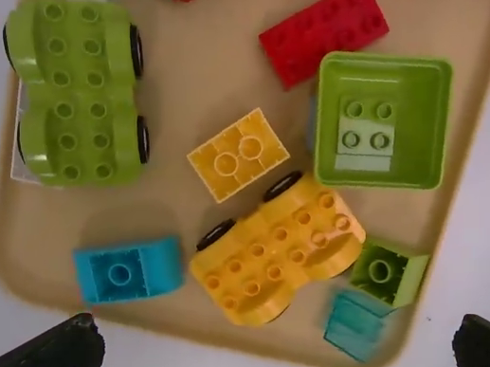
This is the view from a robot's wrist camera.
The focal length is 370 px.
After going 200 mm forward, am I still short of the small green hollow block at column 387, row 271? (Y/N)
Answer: N
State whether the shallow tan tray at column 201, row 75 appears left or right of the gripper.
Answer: left
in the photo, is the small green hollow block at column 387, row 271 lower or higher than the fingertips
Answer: higher
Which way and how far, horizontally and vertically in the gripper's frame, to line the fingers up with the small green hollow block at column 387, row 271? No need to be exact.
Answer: 3 in right, 3 in down
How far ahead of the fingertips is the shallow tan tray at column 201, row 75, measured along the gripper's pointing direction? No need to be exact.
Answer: 6 in
